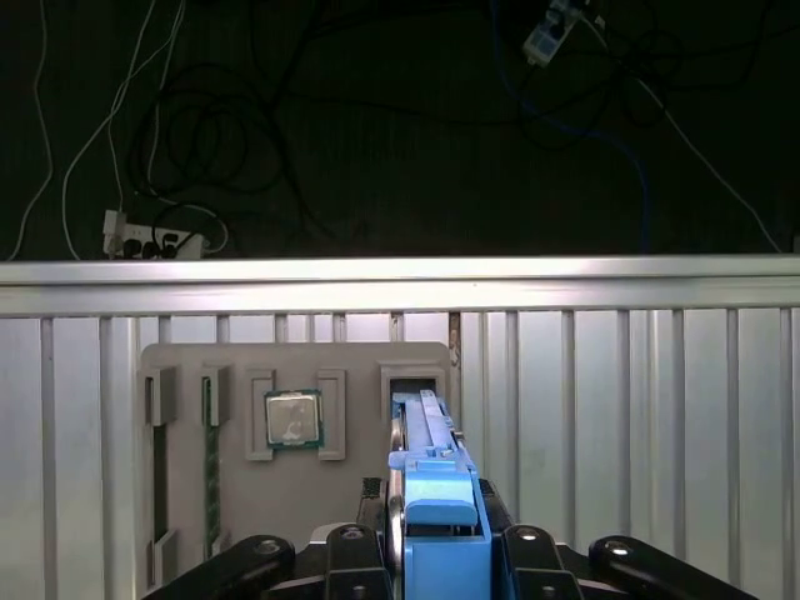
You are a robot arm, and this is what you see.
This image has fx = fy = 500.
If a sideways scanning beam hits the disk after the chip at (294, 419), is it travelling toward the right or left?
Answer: right
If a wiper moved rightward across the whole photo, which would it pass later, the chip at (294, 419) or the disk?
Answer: the disk
